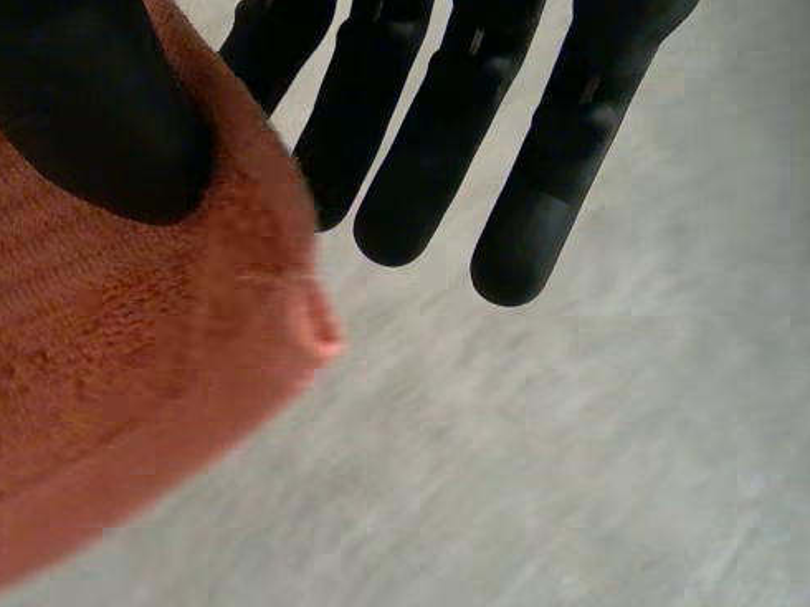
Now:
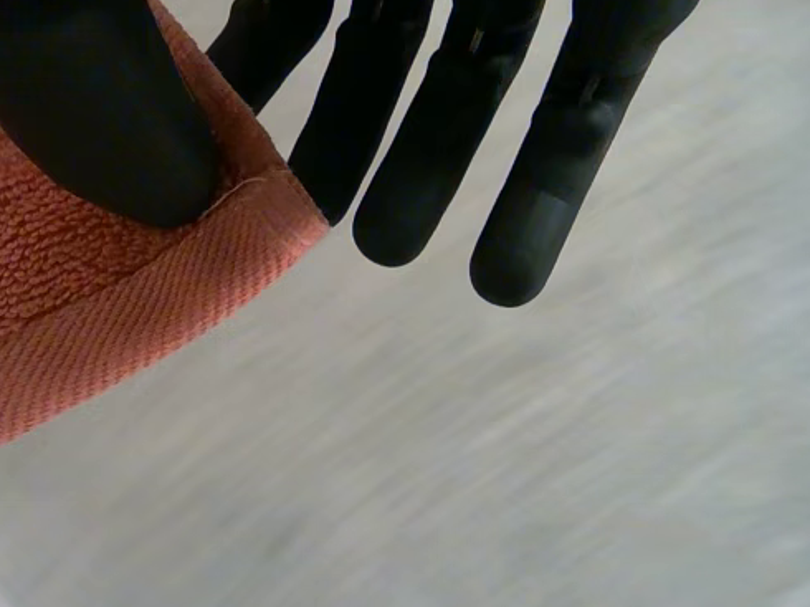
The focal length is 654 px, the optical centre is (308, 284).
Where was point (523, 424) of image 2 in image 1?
[356, 543]
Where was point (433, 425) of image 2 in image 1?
[261, 558]
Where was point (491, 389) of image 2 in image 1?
[320, 508]
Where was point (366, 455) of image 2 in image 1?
[185, 605]
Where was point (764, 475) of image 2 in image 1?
[587, 563]
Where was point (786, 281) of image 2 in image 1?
[581, 369]
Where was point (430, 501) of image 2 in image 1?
out of view
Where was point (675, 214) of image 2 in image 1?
[480, 310]
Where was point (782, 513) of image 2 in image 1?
[607, 599]
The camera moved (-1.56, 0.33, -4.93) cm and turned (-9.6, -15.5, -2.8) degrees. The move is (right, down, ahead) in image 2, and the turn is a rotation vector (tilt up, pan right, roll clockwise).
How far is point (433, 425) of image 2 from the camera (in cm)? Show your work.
Same point in image 1: (261, 558)
Lens distortion: small
Corrected for the turn = (261, 558) rotated by (9.6, 15.5, 2.8) degrees = (427, 441)
Shift in y = 441 − 425 = 16 px
Pixels from centre = 441 − 284 = 157 px
Depth = (focal length × move down − pixels from centre × move ahead) / shift = (654 × 0.33 − 157 × (-4.93)) / 16 = (215.82 − (-774.01)) / 16 = 989.83 / 16 = 61.9 cm
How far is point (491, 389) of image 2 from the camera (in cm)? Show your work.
Same point in image 1: (320, 508)
Lens distortion: small
Corrected for the turn = (320, 508) rotated by (9.6, 15.5, 2.8) degrees = (490, 402)
Shift in y = 402 − 389 = 13 px
Pixels from centre = 402 − 284 = 118 px
Depth = (focal length × move down − pixels from centre × move ahead) / shift = (654 × 0.33 − 118 × (-4.93)) / 13 = (215.82 − (-581.74)) / 13 = 797.56 / 13 = 61.4 cm
